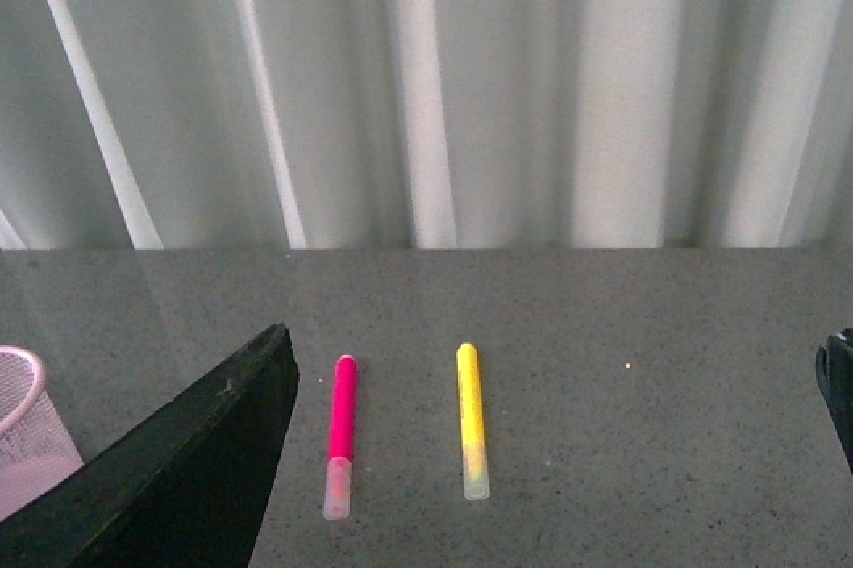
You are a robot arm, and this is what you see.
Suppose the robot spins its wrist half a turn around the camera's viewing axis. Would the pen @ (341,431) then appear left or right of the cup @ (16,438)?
left
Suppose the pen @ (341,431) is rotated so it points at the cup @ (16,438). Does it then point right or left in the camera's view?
left
